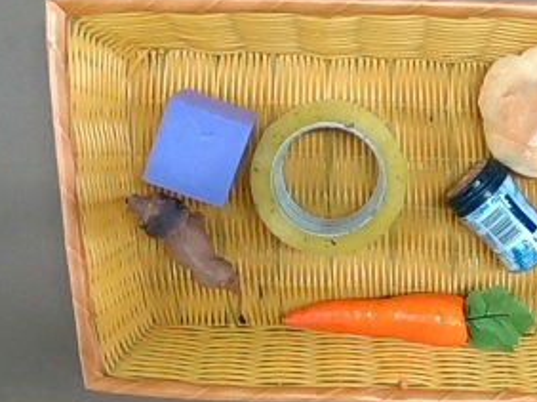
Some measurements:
Question: If someone wrote a plus sign in front of their answer for the length of the yellow tray at (159, 334) minus the length of the purple block at (204, 130), did they err?
(A) yes
(B) no
Answer: B

Question: Gust hitting the carrot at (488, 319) on its centre-facing side: would it move left or right in the photo?
(A) right
(B) left
Answer: A

Question: Would a gripper moving from the tape to the purple block at (204, 130) need to go leftward in the frame?
(A) no
(B) yes
Answer: B

Question: Would placing the purple block at (204, 130) require less free space than placing the yellow tray at (159, 334)?
(A) yes
(B) no
Answer: A

Question: Pushing the yellow tray at (159, 334) rightward: does that bring it nearer the image centre?
(A) yes
(B) no
Answer: A

Question: From the viewpoint of someone looking out from the camera, is the carrot on their left or right?
(A) left
(B) right
Answer: B

